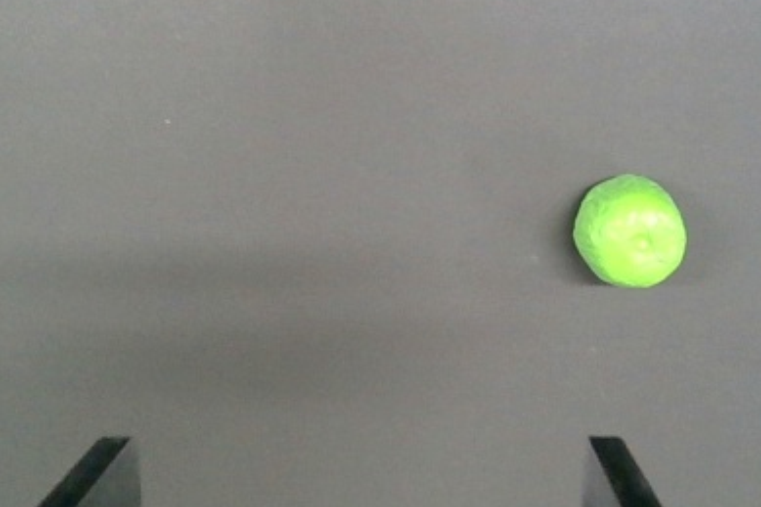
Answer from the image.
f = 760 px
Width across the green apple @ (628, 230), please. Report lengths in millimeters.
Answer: I'd estimate 72 mm.
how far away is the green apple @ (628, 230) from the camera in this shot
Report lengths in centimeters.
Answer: The depth is 49.6 cm.
